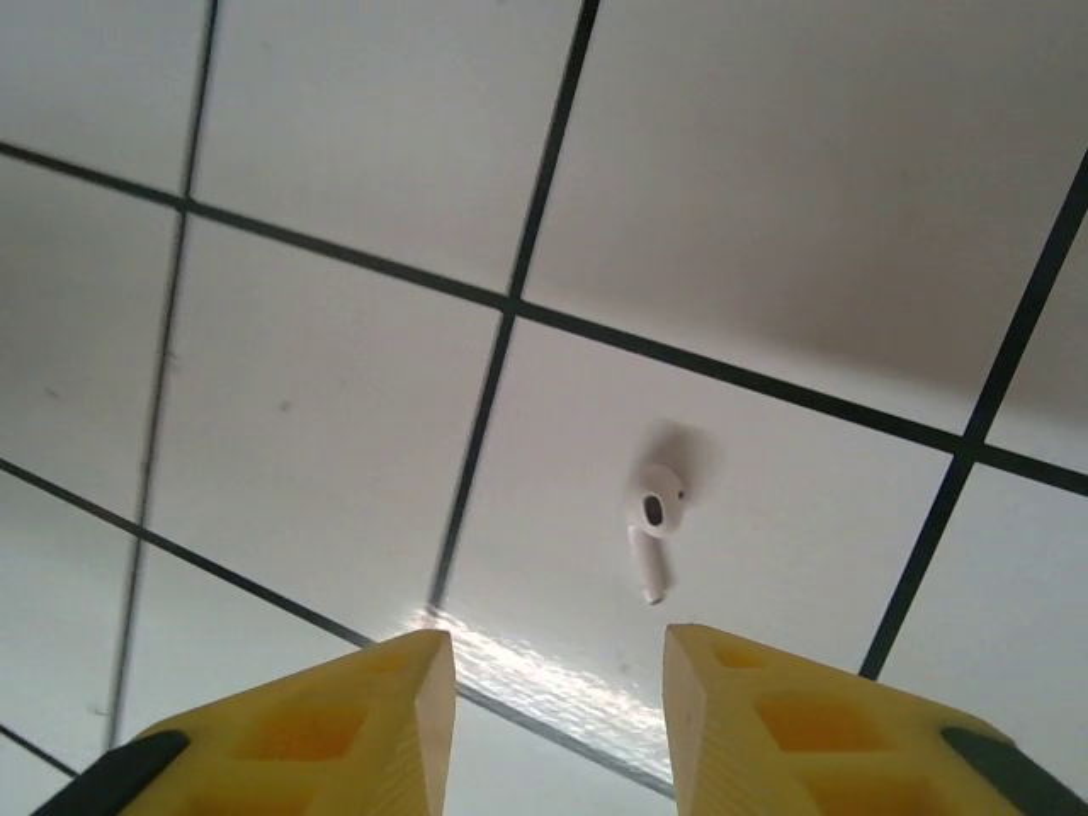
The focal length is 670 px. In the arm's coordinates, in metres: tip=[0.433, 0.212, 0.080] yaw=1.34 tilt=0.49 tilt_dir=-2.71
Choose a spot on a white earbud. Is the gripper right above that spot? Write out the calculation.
White earbud: pixel (655, 500)
Going straight down, the gripper lands at: (643, 541)
Gap right in the picture ≈ 0.005 m
Gap up in the picture ≈ 0.013 m
Picture right, in the arm's axes = (cos(yaw), sin(yaw)) = (cos(1.34), sin(1.34)) = (0.229, 0.973)
Picture up, in the arm's axes = (-sin(yaw), cos(yaw)) = (-0.973, 0.229)
Move = gap right · picture right + gap up · picture up = 0.005 · (0.229, 0.973) + 0.013 · (-0.973, 0.229) = (-0.012, 0.008) m
Goal = tip + move = (0.433, 0.212) + (-0.012, 0.008) = (0.421, 0.220) m
Length of the move = √((-0.012)² + 0.008²) = 0.014 m
Lined up (within 0.02 m)? 0.014 < 0.02, so yes
